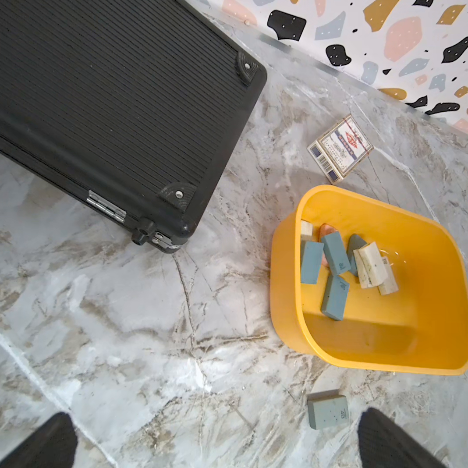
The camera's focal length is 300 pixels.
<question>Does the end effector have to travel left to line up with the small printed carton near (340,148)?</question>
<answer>nope</answer>
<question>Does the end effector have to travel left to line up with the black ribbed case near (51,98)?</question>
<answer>yep</answer>
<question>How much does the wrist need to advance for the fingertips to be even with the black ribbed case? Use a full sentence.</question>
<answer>Along where the gripper points, the separation between its tips and the black ribbed case is 7.1 in.</answer>
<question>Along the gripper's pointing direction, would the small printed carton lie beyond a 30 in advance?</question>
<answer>nope</answer>
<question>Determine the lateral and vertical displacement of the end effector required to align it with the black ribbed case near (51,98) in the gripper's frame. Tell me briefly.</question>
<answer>Go 4.8 in left and 3.5 in up.</answer>
